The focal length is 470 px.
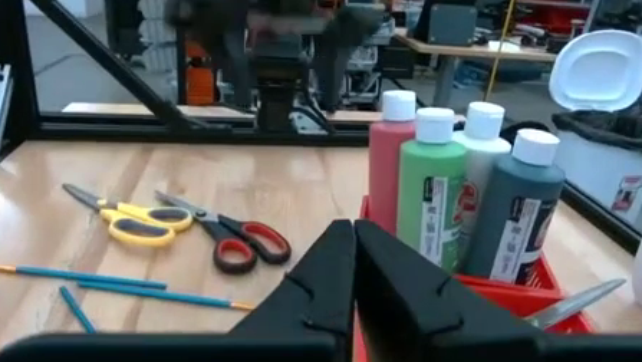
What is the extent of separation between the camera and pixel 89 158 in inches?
23.89

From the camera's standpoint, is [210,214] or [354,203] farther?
[354,203]

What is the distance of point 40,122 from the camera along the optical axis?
651mm

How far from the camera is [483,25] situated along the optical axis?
2.597m

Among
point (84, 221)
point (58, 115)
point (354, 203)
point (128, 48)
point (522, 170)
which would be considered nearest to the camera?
point (522, 170)

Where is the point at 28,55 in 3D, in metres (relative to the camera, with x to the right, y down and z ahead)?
(-0.396, -0.170, 0.601)

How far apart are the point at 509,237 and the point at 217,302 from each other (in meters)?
0.230

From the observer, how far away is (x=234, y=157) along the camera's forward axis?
653 millimetres

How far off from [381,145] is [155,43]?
8.552ft

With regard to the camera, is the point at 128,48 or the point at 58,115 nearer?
the point at 58,115

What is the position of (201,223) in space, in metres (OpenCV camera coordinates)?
(-0.125, 0.044, 0.483)

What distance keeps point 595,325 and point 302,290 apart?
41.3 centimetres

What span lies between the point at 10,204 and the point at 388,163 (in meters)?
0.406

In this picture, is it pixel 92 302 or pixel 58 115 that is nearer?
pixel 92 302

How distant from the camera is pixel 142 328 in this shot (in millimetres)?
350

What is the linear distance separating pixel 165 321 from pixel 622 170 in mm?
1990

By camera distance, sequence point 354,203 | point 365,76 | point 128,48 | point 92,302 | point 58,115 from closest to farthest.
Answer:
point 92,302 < point 354,203 < point 58,115 < point 365,76 < point 128,48

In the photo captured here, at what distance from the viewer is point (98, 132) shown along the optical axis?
0.659 m

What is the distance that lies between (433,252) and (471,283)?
0.115ft

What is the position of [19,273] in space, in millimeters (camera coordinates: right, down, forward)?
(-260, 80, 392)

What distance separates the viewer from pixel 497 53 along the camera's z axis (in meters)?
2.182

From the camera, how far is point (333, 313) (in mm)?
63

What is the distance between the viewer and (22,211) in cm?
47.9
